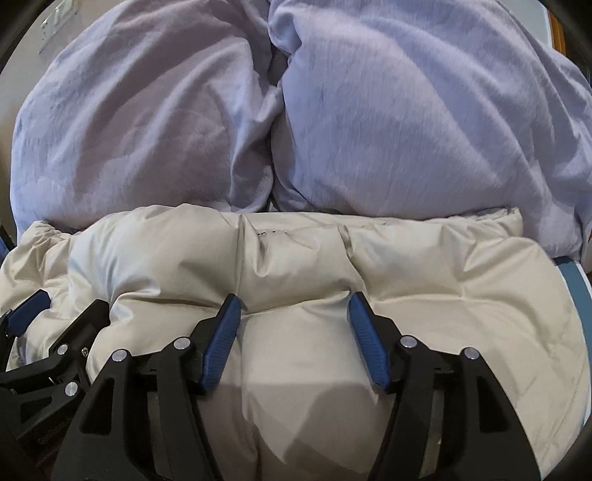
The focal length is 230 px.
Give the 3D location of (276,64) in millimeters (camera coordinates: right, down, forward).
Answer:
(-17, -165, 168)

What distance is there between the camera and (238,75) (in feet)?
0.505

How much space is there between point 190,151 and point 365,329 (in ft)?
0.602

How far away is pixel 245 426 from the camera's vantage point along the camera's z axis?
0.212 feet

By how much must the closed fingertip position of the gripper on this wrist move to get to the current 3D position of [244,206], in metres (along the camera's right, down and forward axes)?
(-0.049, -0.068, 0.080)

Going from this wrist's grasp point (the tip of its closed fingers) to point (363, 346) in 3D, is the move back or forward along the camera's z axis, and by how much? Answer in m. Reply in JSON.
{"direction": "back", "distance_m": 0.044}

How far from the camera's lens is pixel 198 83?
0.489 ft

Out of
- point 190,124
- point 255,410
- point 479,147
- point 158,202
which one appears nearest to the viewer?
point 255,410

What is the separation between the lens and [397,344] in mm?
70

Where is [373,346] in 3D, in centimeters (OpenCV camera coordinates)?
(3.0, 4.0, 7.6)

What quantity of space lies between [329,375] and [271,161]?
17.9 cm

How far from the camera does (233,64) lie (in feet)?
0.498

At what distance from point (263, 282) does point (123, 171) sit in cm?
16.7

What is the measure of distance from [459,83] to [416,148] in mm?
63

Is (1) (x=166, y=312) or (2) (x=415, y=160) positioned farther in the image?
(2) (x=415, y=160)

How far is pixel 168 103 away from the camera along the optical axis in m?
0.148

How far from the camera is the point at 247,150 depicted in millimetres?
176

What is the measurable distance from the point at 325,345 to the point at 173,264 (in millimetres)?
78

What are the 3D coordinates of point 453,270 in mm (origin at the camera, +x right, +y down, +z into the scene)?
(94, 18, 112)

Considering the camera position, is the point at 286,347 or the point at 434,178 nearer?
the point at 286,347

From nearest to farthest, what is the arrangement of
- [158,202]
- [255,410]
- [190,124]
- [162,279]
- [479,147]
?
[255,410] < [162,279] < [479,147] < [190,124] < [158,202]

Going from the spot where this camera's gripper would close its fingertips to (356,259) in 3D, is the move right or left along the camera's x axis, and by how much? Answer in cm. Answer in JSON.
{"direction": "right", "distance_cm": 3.2}

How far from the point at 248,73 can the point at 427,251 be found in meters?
0.193

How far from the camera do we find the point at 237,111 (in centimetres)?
15.9

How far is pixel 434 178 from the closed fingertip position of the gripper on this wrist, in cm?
12.4

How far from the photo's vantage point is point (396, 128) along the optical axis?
0.125 m
